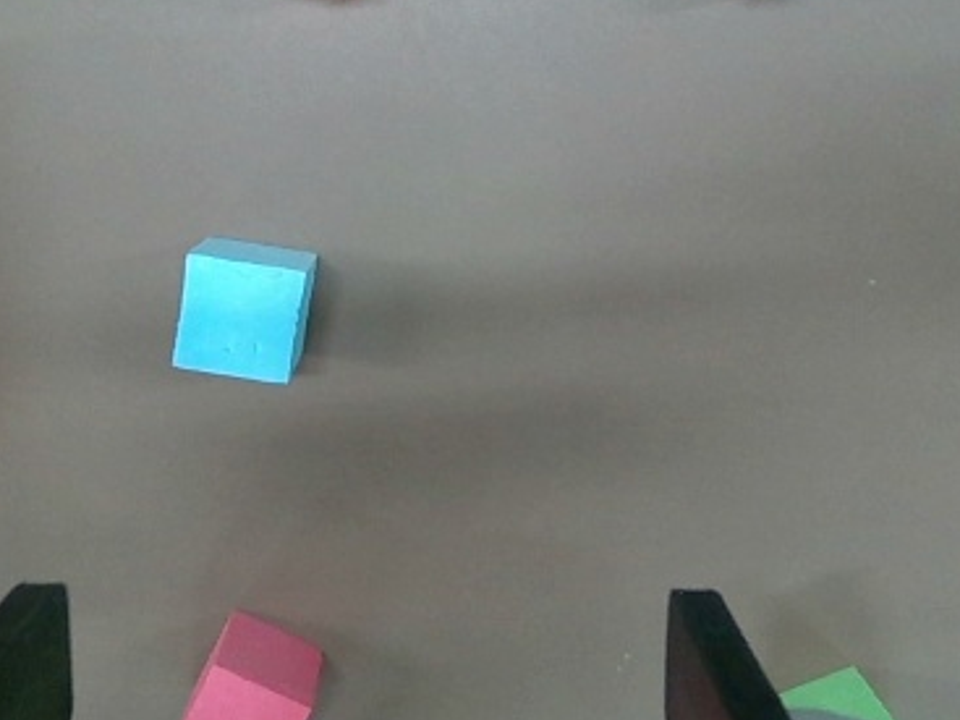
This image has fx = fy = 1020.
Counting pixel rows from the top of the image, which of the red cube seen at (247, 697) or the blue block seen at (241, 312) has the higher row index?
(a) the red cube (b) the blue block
a
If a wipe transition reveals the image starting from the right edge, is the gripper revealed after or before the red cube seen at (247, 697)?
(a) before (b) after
a
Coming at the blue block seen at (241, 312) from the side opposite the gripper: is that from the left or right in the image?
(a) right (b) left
b
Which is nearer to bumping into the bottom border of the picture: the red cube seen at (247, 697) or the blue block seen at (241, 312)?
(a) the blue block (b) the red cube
b
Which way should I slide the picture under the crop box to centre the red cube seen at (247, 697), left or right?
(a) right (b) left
a
